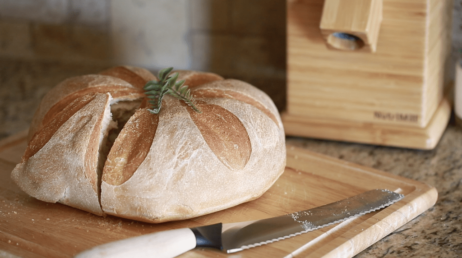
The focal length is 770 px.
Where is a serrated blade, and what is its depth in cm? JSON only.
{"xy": [303, 221], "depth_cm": 68.4}
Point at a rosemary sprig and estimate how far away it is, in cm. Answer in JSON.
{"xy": [168, 89], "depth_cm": 73.1}
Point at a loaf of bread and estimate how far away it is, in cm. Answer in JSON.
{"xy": [152, 147], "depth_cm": 67.8}
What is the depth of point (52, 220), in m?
0.70
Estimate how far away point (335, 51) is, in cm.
83.7
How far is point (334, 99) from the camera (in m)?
0.86
